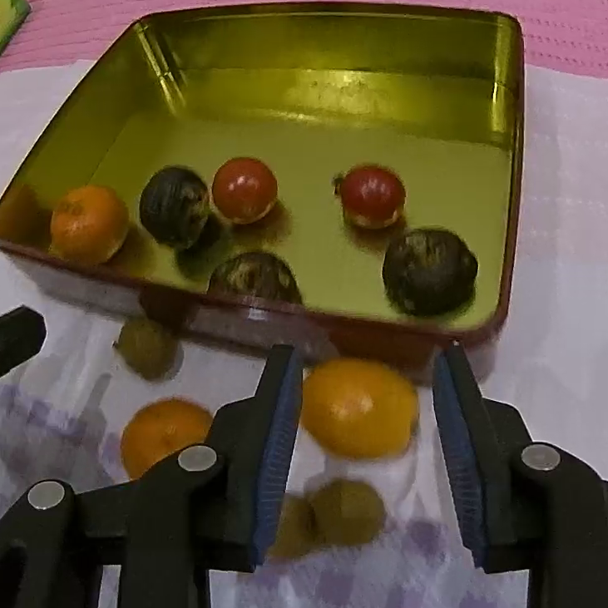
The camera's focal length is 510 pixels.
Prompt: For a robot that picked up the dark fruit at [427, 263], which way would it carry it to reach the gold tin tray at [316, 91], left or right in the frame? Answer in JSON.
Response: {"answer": "left"}

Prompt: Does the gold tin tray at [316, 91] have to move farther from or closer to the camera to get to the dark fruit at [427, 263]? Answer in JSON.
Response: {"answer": "closer"}

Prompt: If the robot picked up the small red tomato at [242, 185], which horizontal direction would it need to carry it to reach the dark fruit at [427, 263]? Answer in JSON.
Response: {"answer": "right"}

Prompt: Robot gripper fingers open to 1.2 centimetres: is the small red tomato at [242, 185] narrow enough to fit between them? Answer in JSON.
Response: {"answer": false}

